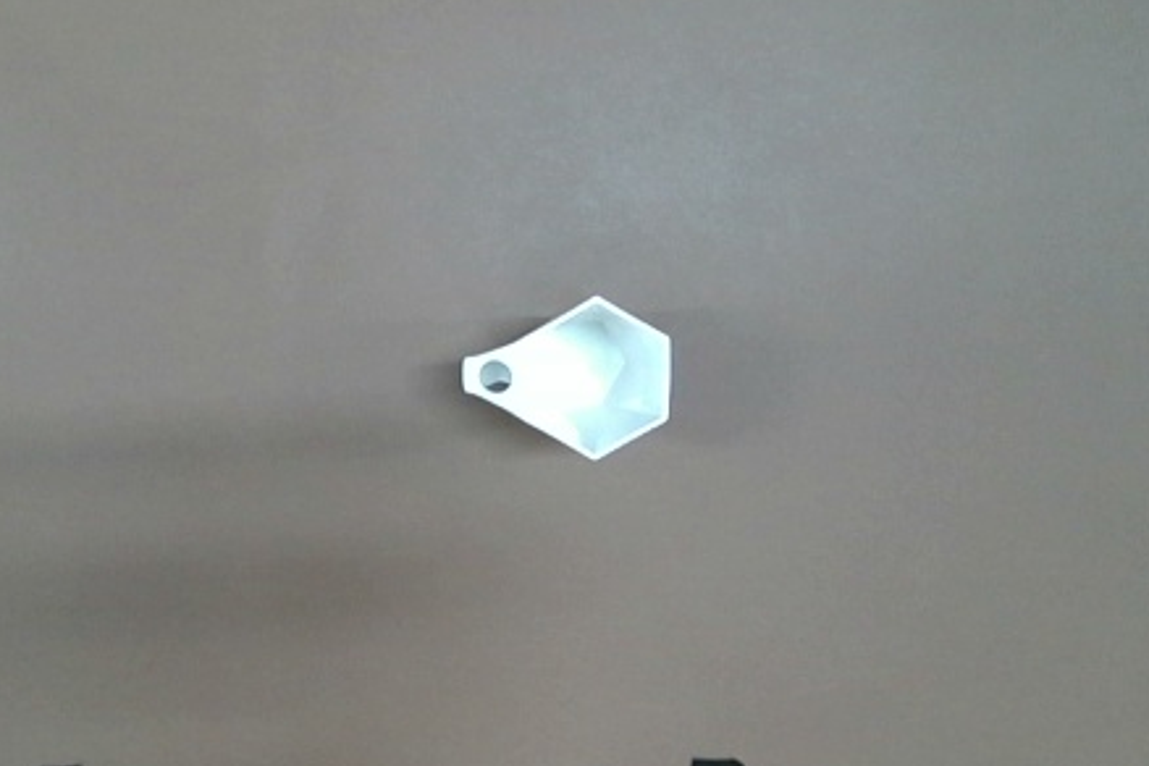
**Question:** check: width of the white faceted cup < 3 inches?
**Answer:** no

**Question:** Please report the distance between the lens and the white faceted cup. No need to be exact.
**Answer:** approximately 24 inches

